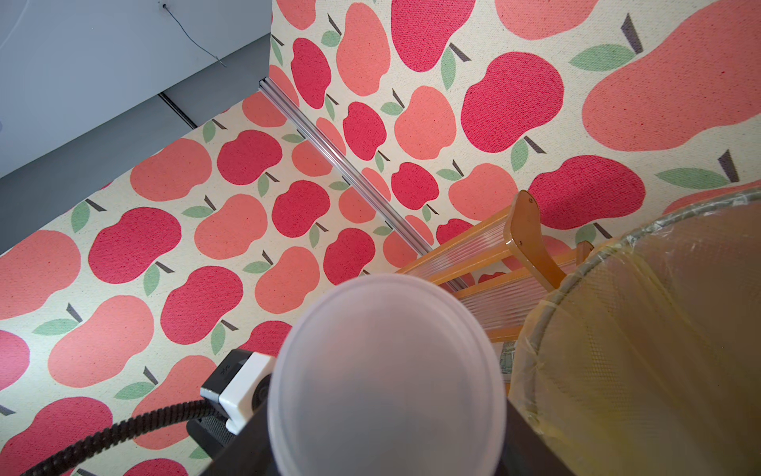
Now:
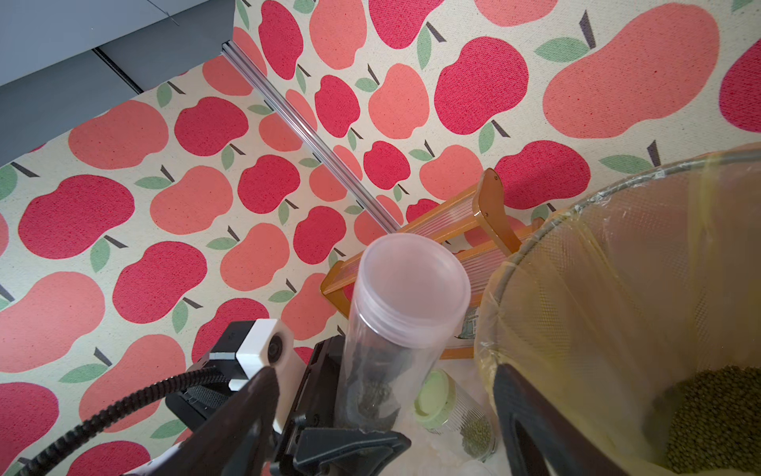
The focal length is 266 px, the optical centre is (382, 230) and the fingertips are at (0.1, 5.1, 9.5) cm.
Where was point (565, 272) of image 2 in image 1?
[618, 313]
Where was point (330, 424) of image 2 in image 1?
out of view
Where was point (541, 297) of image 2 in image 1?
[590, 343]
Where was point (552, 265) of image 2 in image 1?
[602, 305]
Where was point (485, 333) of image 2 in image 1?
[521, 388]
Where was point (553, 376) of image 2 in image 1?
[609, 445]
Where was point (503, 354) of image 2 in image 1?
[543, 418]
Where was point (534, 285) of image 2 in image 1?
[579, 328]
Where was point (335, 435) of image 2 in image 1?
out of view
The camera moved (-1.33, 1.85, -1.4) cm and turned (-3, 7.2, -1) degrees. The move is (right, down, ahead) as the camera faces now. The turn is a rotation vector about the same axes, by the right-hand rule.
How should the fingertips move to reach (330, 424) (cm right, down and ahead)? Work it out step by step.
Match in image 1: out of view, so can't triangulate
Depth by eye ≈ 20.0 cm
Right of the camera ≈ -3.9 cm
Down from the camera ≈ 13.6 cm
From the fingertips = (right, down, depth) − fingertips = (-3.9, 13.6, 20.0) − (0.1, 5.1, 9.5) = (-4.0, 8.5, 10.5) cm
Would the fingertips close on that exact spot? no
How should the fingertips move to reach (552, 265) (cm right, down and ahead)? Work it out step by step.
Match in image 1: (602, 305)
Lens distortion: small, but non-square pixels can throw off triangulation
Depth by eye ≈ 28.0 cm
Right of the camera = (x − centre x) × depth ÷ focal length = (552 − 382) × 28.0 ÷ 266 = 17.9 cm
Down from the camera = (y − centre y) × depth ÷ focal length = (265 − 230) × 28.0 ÷ 266 = 3.7 cm
From the fingertips = (right, down, depth) − fingertips = (17.9, 3.7, 28.0) − (0.1, 5.1, 9.5) = (17.8, -1.4, 18.5) cm
Would the fingertips close on that exact spot? no
